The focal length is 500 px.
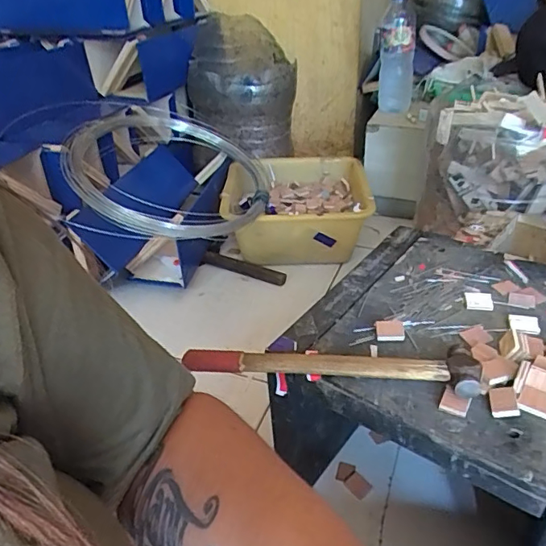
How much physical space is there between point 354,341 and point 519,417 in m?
0.144

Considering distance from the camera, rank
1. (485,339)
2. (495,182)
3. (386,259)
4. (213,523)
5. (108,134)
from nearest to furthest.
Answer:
(213,523), (485,339), (386,259), (495,182), (108,134)

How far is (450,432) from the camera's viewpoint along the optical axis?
0.368 metres

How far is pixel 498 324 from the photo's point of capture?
45.8 centimetres

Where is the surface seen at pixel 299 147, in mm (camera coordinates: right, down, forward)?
(69, -322, 1286)

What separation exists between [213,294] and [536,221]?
1.692 feet

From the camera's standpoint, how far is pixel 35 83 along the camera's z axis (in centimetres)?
102.3

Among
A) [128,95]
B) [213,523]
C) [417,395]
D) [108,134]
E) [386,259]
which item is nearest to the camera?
[213,523]

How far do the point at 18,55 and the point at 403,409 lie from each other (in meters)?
1.034

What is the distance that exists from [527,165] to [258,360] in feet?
1.683

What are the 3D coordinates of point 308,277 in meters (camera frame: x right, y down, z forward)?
(0.065, 0.008, 0.908)

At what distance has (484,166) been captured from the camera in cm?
73.0

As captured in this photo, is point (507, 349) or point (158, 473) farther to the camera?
point (507, 349)

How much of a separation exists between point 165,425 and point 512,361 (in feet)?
0.959

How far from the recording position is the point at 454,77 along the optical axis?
3.356 ft

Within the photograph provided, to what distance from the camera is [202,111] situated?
1.050 metres

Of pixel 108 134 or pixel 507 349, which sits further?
pixel 108 134

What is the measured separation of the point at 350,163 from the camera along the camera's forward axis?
3.329 ft

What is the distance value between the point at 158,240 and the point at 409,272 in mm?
465

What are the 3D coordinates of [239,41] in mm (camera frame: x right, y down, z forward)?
(-72, -501, 1084)

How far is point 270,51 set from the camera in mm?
1061

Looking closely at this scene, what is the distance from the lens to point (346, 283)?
52.9 cm

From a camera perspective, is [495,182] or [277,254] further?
[277,254]
